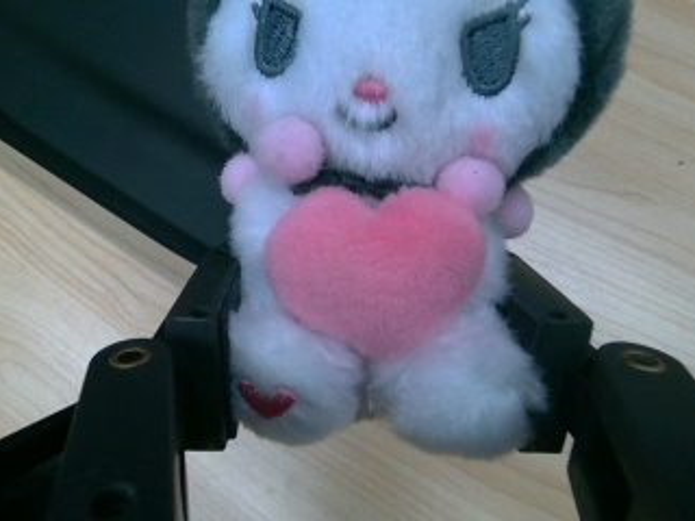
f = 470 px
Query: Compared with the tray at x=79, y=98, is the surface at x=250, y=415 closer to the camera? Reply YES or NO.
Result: YES
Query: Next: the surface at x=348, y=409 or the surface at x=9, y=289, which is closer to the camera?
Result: The surface at x=348, y=409
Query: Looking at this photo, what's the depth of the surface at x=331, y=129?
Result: 61 mm
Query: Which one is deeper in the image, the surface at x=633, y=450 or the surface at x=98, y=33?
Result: The surface at x=98, y=33
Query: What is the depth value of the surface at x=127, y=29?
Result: 247 mm
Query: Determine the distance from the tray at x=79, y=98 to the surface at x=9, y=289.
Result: 105 mm
